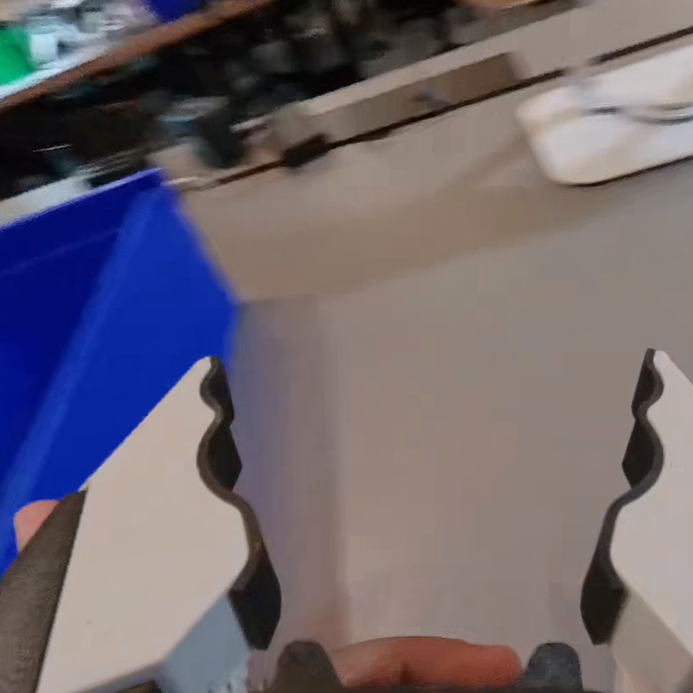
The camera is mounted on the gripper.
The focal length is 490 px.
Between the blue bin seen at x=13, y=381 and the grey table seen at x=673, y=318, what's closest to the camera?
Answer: The grey table
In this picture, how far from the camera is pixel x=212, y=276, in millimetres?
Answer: About 374 mm
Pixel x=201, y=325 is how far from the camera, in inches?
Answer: About 13.2 in
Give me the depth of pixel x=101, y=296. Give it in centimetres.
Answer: About 24.8 cm
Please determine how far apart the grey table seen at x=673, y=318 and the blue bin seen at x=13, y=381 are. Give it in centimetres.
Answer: About 46.2 cm
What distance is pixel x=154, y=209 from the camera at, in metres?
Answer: About 0.318 m
